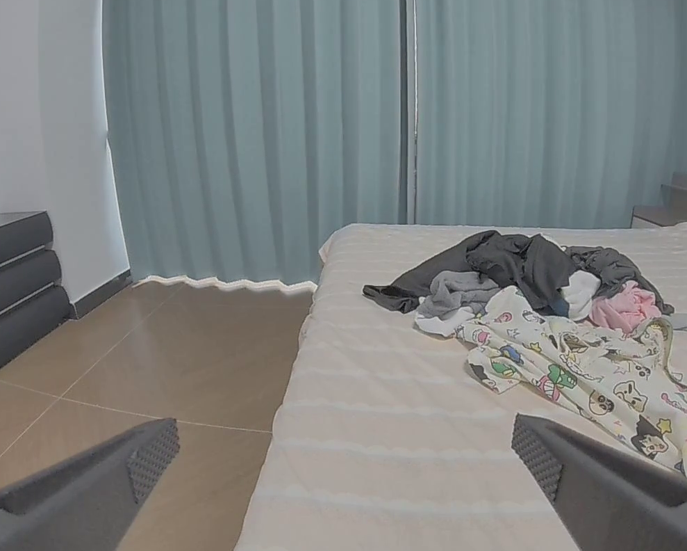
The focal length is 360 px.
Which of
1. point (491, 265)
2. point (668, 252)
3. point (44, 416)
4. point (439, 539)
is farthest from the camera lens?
point (668, 252)

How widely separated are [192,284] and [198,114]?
0.95m

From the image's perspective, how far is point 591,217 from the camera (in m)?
1.67

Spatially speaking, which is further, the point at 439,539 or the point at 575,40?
the point at 575,40

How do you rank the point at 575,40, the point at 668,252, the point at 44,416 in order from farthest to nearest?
the point at 575,40 > the point at 668,252 > the point at 44,416

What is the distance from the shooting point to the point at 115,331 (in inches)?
58.72

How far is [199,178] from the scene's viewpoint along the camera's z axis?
69.37 inches

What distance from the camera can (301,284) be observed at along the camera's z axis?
6.326 ft

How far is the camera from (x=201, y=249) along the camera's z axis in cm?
192.8

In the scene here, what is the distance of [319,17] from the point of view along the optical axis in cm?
140.9

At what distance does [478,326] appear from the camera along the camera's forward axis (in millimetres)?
620

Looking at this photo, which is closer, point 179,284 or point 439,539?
point 439,539

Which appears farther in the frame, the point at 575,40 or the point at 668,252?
the point at 575,40

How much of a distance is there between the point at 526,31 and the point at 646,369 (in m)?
1.63

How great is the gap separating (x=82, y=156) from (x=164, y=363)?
114.8 cm

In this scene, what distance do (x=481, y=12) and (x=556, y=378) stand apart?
1.64 metres

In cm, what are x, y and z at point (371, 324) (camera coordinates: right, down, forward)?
(5.5, 9.9, 72.0)

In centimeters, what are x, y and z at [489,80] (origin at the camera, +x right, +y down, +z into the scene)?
(68.5, -90.0, 146.0)

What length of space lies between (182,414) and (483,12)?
6.690 ft

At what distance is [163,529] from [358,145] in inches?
62.68

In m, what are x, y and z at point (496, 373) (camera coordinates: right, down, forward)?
(0.241, 0.158, 0.539)

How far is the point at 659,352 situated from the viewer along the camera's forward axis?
49.3cm

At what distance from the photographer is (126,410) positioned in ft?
3.42
